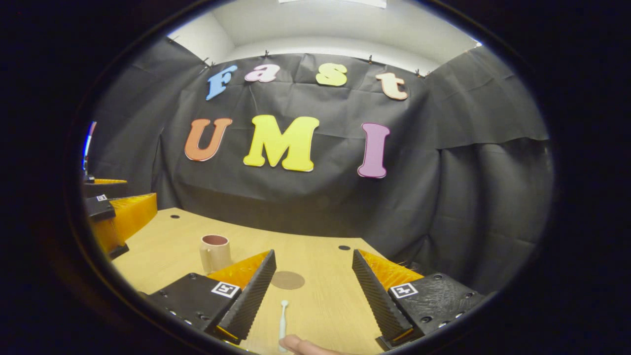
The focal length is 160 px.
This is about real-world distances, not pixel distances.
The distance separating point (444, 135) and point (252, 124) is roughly 108.0 cm.
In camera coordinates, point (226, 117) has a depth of 77.7 cm.
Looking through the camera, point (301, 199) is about 74.5 cm away.
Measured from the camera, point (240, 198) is 73.2 cm away.
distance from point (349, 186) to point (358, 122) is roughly 38.7 cm
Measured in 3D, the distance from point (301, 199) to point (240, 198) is 31.5 cm.
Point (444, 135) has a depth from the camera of 62.2 cm.
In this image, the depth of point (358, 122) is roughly 75.9 cm.
